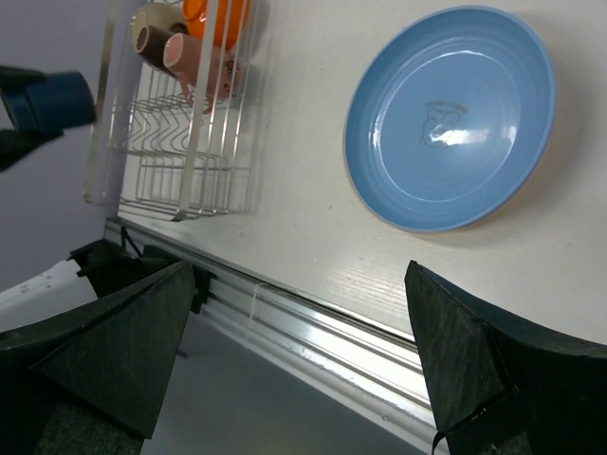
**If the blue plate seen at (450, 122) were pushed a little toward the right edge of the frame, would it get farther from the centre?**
yes

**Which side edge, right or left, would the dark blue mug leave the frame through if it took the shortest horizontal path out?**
left

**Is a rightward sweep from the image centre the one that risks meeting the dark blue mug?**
no

